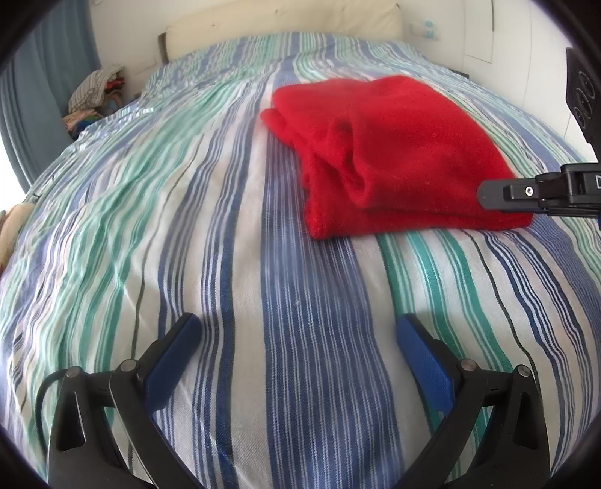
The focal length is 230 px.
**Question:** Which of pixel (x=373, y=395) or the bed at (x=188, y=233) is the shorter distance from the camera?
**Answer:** Pixel (x=373, y=395)

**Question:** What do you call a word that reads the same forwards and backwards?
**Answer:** It is called a palindrome.

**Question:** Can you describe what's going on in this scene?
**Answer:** A bed with a colourful cover fills most of the view, and a piece of folded red fabric lies on top of it. Two dark gripper fingers with blue pads reach in from the bottom, and another black gripper part comes in from the right, next to the fabric. A curtain and a pile of cloth can be seen at the back left.

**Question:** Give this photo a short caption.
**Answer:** Red cloth on a bed

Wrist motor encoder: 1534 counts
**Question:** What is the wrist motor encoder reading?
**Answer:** 1534 counts

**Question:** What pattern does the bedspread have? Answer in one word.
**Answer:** Stripes

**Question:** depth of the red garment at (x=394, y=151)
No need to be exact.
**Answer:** ~0.11 m

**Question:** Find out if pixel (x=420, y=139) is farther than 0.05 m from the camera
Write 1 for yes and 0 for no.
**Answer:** 1

